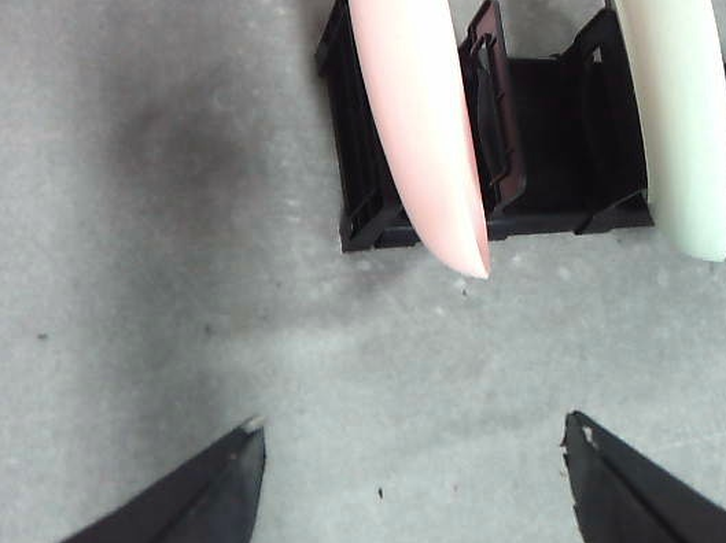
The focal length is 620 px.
how do i move the hand so it points straight at the black rack at (553, 119), left/right and up/down
=> Right by 8.9 centimetres, up by 2.9 centimetres.
From the tips of the fingers, how far forward along the approach axis is the black rack at (553, 119)?
=> Approx. 31.6 centimetres.
